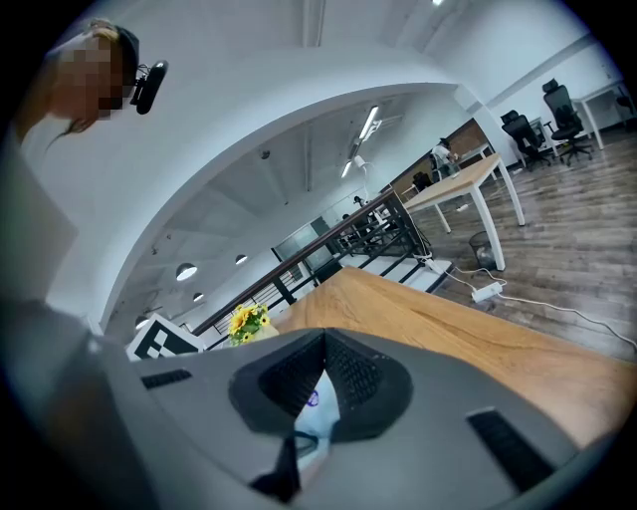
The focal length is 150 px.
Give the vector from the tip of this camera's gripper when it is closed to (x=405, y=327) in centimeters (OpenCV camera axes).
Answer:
(14.8, 7.2, 11.8)

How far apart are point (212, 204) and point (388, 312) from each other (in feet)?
15.519

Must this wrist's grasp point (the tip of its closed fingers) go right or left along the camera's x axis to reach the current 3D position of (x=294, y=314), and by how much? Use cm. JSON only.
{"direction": "left", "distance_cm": 12.9}

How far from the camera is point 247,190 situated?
13.167ft

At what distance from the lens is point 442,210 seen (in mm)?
2805

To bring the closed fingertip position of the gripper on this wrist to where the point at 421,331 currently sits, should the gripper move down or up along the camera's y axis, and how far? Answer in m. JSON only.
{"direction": "down", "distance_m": 0.067}

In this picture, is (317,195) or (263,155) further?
(317,195)

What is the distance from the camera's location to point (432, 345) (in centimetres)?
16.5

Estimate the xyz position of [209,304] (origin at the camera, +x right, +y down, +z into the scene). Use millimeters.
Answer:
(-5458, 2405, 6069)

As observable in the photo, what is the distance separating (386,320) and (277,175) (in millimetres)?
4989

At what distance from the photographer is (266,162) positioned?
348.8 cm

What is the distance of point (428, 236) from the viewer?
2.338 metres

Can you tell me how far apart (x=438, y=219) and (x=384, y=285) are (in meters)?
3.159

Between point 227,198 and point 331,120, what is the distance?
3.509 metres

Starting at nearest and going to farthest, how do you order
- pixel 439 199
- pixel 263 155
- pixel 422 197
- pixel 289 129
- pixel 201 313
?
1. pixel 439 199
2. pixel 422 197
3. pixel 263 155
4. pixel 289 129
5. pixel 201 313

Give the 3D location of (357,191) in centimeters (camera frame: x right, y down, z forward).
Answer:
(161.4, -290.7, 661.9)

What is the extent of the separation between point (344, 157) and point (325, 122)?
2.362 metres

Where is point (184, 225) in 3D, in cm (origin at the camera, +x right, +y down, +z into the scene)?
(-381.3, -79.2, 326.4)

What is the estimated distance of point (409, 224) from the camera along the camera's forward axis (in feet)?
4.238

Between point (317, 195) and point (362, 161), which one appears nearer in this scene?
point (362, 161)

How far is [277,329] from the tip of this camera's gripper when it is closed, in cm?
61.7

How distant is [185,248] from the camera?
3.974 m

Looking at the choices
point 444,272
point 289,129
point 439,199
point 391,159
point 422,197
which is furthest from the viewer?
point 391,159

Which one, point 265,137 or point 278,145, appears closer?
point 265,137

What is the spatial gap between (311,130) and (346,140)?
1.690 meters

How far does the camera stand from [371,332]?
0.880 feet

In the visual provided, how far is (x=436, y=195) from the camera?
104.8 cm
